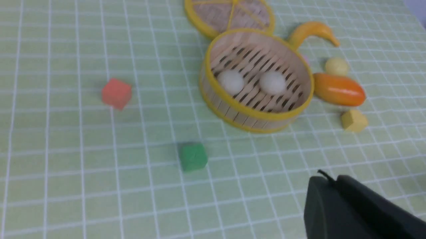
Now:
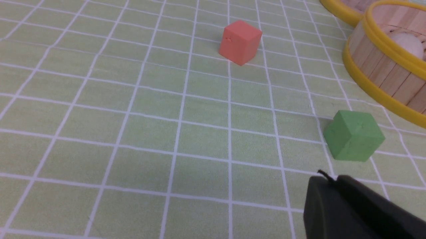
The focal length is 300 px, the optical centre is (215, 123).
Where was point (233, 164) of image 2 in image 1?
[120, 193]
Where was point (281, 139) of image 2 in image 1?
[151, 167]
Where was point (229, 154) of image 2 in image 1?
[118, 186]
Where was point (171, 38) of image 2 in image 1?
[63, 95]
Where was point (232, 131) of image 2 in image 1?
[118, 169]
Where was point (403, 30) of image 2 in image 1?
[243, 45]
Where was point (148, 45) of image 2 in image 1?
[46, 110]
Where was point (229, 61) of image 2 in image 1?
[111, 108]
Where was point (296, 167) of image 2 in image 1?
[160, 185]
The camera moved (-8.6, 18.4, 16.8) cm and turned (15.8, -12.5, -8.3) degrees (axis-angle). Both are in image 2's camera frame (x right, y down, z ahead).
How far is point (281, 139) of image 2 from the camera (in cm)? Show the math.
Match in image 1: (151, 167)
Lens distortion: small
Corrected for the turn = (151, 167) rotated by (-15.8, 12.5, 8.3) degrees = (203, 249)
Shift in y = 249 - 139 = 110 px
Pixels from centre = 249 - 123 = 126 px
Depth = (focal length * move down - pixels from centre * move ahead) / shift = (300 * 18.4 - 126 * 16.8) / 110 = (5520 - 2116.8) / 110 = 3403.2 / 110 = 30.9 cm
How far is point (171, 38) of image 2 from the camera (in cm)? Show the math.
Match in image 1: (63, 95)
Lens distortion: small
Corrected for the turn = (63, 95) rotated by (-15.8, 12.5, 8.3) degrees = (137, 162)
Shift in y = 162 - 38 = 124 px
Pixels from centre = 162 - 123 = 39 px
Depth = (focal length * move down - pixels from centre * move ahead) / shift = (300 * 18.4 - 39 * 16.8) / 124 = (5520 - 655.2) / 124 = 4864.8 / 124 = 39.2 cm
